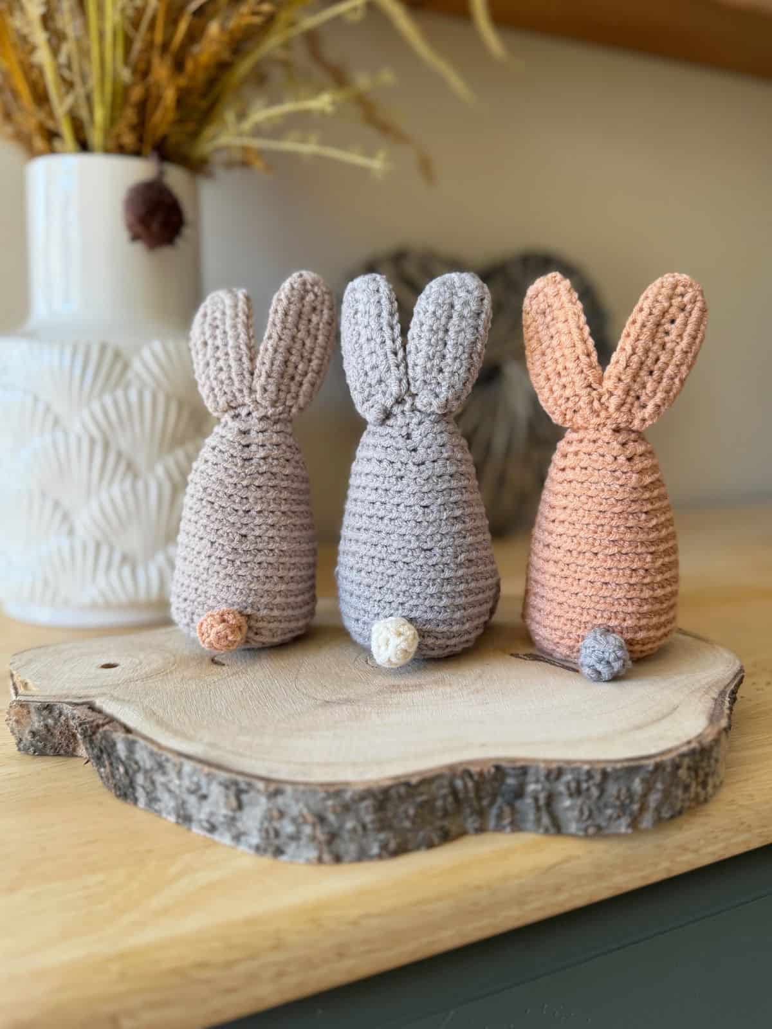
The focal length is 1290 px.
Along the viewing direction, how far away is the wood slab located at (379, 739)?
About 14.6 inches
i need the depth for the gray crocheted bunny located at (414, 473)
About 16.5 inches
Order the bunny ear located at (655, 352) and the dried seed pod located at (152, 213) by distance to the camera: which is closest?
The bunny ear
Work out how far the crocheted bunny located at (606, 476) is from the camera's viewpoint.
About 16.4 inches
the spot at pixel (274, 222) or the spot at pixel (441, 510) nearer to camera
The spot at pixel (441, 510)
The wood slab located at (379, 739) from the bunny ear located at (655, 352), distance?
About 6.0 inches
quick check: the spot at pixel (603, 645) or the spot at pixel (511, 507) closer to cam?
The spot at pixel (603, 645)
